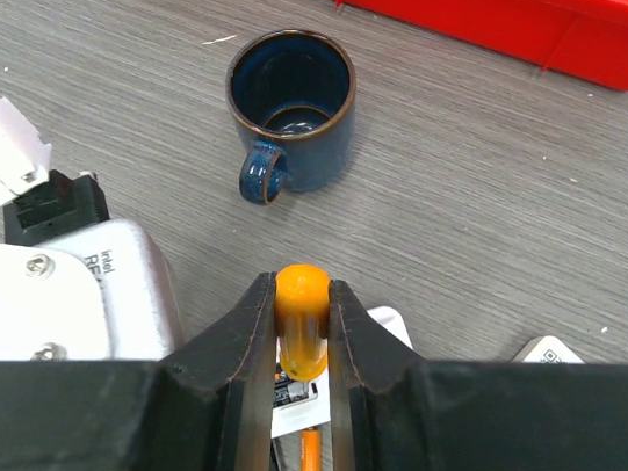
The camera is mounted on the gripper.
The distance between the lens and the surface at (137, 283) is 9.3 cm.
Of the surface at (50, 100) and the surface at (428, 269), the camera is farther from the surface at (50, 100).
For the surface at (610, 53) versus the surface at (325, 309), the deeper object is the surface at (610, 53).
